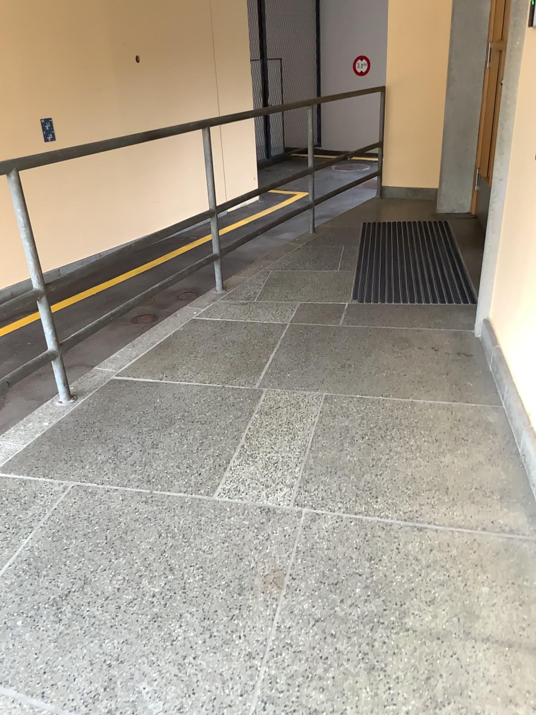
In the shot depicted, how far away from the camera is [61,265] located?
2.31 meters

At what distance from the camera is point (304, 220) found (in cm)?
457

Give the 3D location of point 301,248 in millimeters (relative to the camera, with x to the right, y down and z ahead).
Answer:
(243, -708, 4148)

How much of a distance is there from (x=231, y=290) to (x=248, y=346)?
0.77 metres

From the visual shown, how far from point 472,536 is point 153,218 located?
78.0 inches

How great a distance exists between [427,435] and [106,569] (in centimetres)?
113

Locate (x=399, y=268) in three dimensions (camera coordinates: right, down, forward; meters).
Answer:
(0.83, -0.51, 3.69)

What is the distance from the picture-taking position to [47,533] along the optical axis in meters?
1.71

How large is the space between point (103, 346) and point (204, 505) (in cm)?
102

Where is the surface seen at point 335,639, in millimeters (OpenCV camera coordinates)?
(156, 661, 1352)

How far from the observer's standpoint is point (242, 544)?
163cm

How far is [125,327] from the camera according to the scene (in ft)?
8.77

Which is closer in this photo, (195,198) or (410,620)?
(410,620)

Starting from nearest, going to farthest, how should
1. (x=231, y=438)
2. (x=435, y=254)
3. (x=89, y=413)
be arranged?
(x=231, y=438) < (x=89, y=413) < (x=435, y=254)

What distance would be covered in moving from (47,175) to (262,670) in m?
1.79

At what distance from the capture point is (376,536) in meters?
1.63

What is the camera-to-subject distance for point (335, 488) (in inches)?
72.1

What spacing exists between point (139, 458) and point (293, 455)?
0.53m

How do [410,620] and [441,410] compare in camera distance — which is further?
[441,410]

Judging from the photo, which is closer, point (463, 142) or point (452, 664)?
point (452, 664)

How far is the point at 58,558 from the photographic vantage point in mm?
1618

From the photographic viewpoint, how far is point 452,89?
443 cm

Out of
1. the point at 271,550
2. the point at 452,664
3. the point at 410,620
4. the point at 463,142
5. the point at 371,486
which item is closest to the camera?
the point at 452,664
